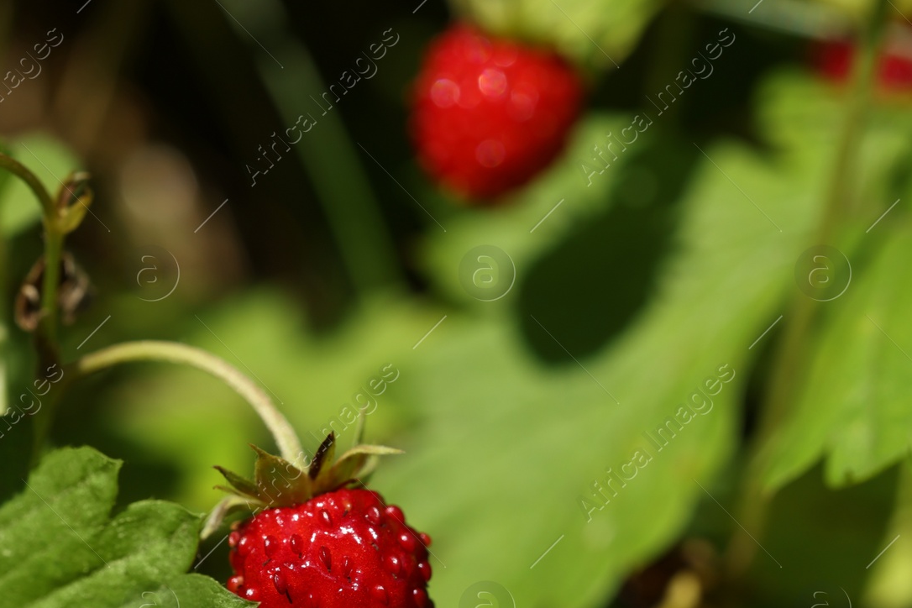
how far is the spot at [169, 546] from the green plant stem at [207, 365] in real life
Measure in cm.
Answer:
Close to 1.3 centimeters.
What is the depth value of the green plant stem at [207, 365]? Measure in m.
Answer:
0.100 meters, roughly.
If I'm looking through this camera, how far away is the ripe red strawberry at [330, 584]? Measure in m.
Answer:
Roughly 0.092 meters from the viewpoint.
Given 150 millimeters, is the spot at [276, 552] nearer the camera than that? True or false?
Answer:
True.
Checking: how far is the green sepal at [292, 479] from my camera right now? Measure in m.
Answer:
0.096 meters, roughly.
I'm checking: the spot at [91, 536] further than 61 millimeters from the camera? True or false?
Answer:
True.
